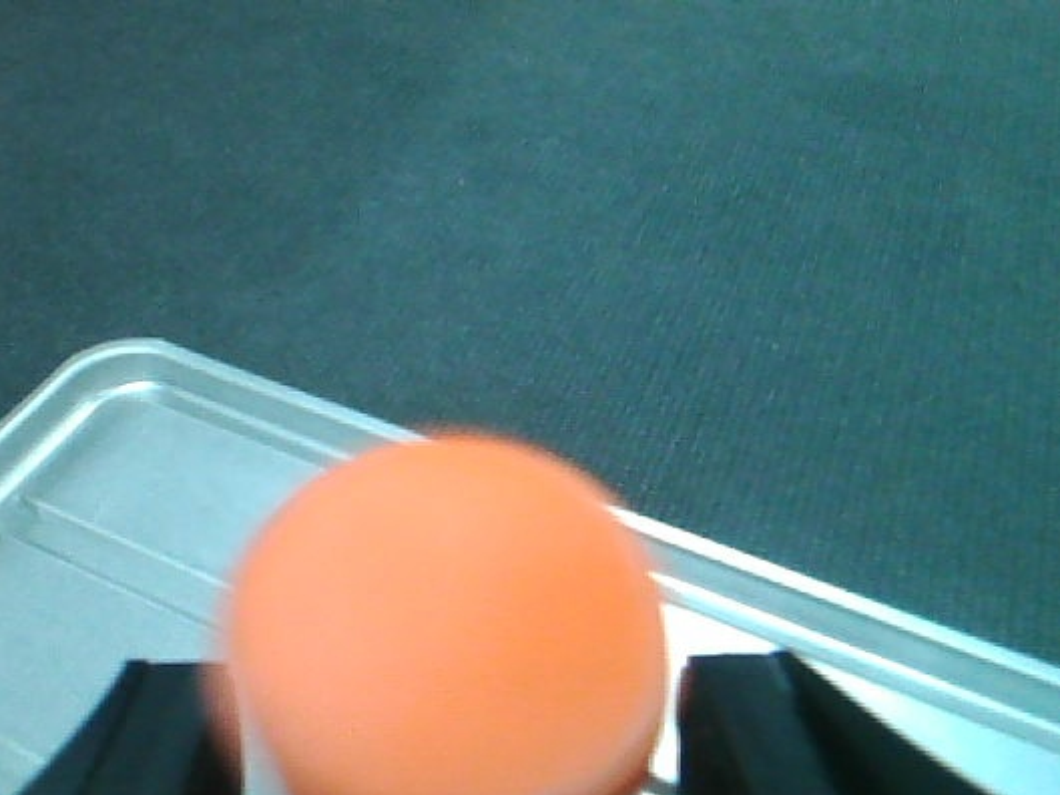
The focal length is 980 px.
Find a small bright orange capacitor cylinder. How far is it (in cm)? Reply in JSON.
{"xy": [444, 647], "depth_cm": 8.4}
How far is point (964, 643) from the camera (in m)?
0.186
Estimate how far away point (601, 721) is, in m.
0.083
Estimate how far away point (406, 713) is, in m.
0.082
